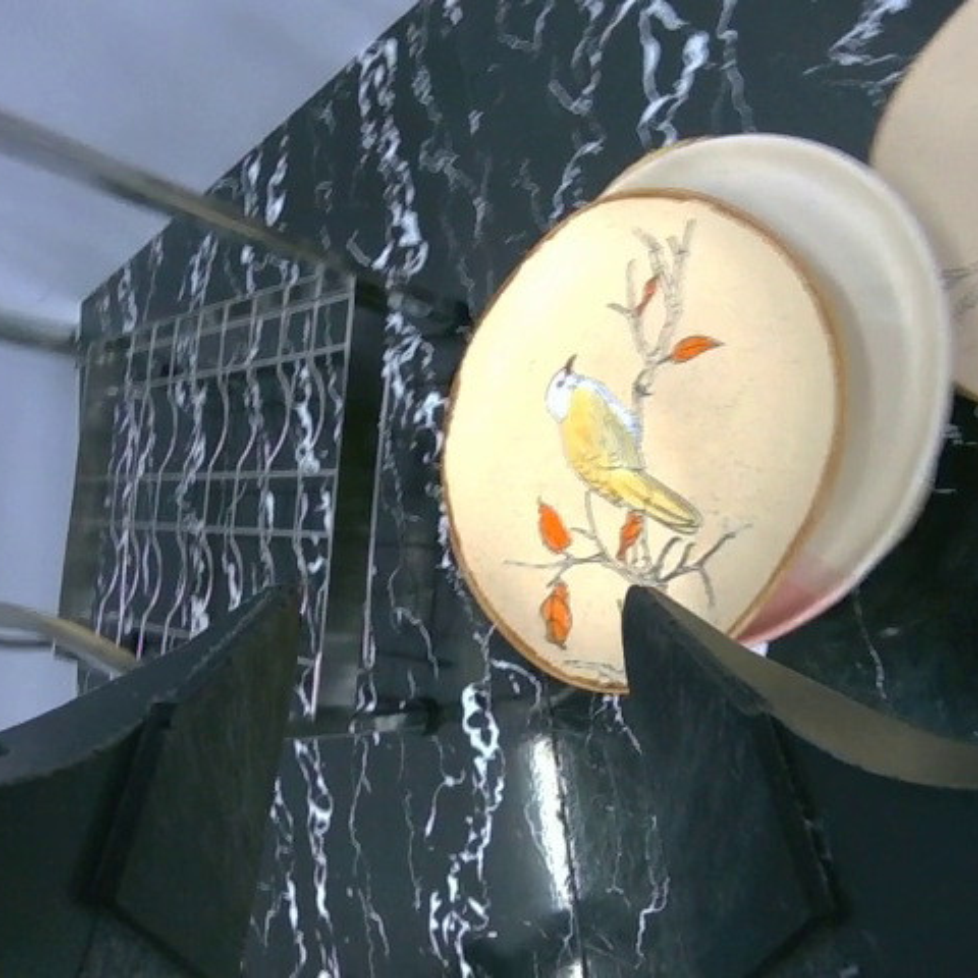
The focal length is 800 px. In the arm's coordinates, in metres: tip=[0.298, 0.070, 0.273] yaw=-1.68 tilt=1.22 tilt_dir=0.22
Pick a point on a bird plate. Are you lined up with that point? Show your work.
Bird plate: at (644, 439)
Spot straight below the gripper: (794, 633)
Error right in the picture ≈ -0.052 m
Error up in the picture ≈ 0.081 m
Picture right, in the arm's axes = (cos(yaw), sin(yaw)) = (cos(-1.68), sin(-1.68)) = (-0.109, -0.994)
Picture up, in the arm's axes = (-sin(yaw), cos(yaw)) = (0.994, -0.109)
Move = error right × picture right + error up × picture up = -0.052 × (-0.109, -0.994) + 0.081 × (0.994, -0.109) = (0.086, 0.043) m
Target = tip + move = (0.298, 0.070) + (0.086, 0.043) = (0.384, 0.113) m
Distance to move = √(0.086² + 0.043²) = 0.096 m
Lined up (within 0.02 m)? 0.096 ≥ 0.02, so no
